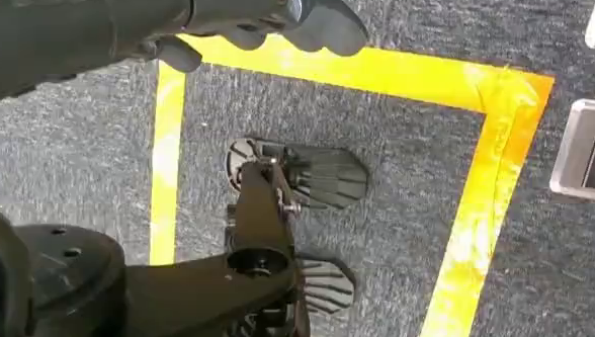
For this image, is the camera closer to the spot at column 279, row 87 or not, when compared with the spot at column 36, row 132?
Yep.

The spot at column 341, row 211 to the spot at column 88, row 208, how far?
Roughly 52.8 centimeters.

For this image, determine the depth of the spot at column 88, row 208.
Roughly 84.1 centimeters.

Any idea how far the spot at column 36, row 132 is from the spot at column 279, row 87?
Roughly 55.6 centimeters.

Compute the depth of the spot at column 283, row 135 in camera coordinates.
Roughly 63.8 centimeters.

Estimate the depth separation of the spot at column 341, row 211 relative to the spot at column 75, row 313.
Roughly 45.0 centimeters.

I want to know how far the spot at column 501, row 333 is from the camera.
Roughly 58.9 centimeters.

